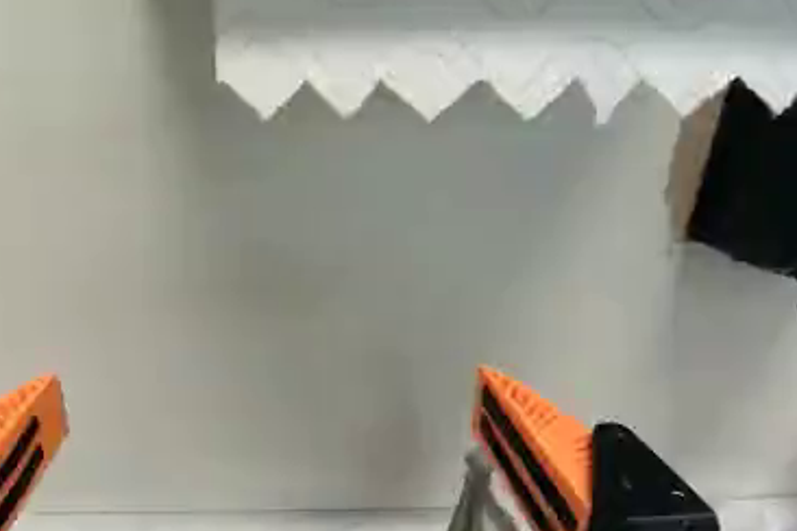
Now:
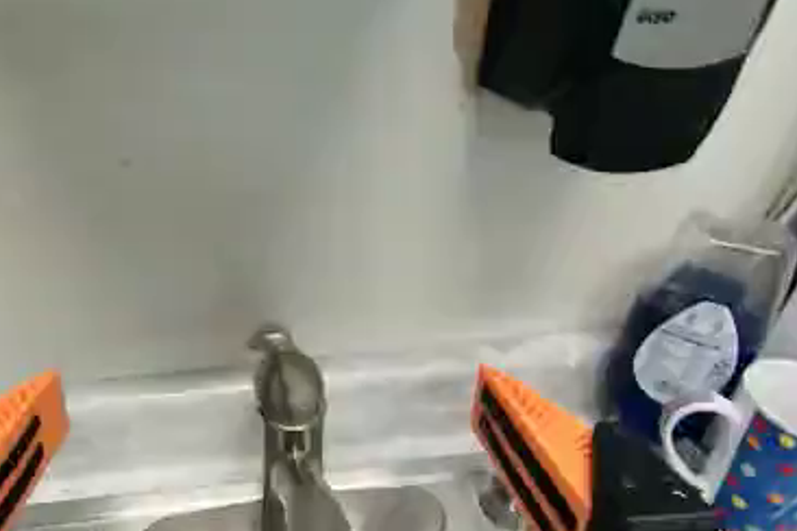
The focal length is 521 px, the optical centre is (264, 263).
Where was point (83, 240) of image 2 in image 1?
[259, 368]
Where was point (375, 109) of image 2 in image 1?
[578, 257]
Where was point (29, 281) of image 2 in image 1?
[197, 405]
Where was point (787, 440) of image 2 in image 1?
out of view
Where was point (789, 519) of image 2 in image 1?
out of view
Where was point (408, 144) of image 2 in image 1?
[608, 292]
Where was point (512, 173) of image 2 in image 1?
[717, 325]
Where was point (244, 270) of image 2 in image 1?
[416, 409]
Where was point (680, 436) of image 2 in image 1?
out of view
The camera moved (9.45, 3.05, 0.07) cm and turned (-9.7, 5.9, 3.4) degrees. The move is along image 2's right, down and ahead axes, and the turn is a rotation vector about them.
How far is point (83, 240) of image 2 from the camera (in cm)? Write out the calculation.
Same point in image 1: (259, 368)
Lens distortion: small
Without the rotation = (259, 368) rotated by (9.7, -5.9, -3.4) degrees = (209, 280)
Shift in x = 209 - 83 = 126 px
Pixels from centre = 209 - 264 = -55 px
Depth = (focal length * move right - pixels from centre * move ahead) / shift = (521 * 9.45 - (-55) * 0.07) / 126 = (4923.45 - (-3.85)) / 126 = 4927.3 / 126 = 39.1 cm
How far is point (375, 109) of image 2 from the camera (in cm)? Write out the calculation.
Same point in image 1: (578, 257)
Lens distortion: small
Without the rotation = (578, 257) rotated by (9.7, -5.9, -3.4) degrees = (510, 154)
Shift in x = 510 - 375 = 135 px
Pixels from centre = 510 - 264 = 246 px
Depth = (focal length * move right - pixels from centre * move ahead) / shift = (521 * 9.45 - 246 * 0.07) / 135 = (4923.45 - 17.22) / 135 = 4906.23 / 135 = 36.3 cm
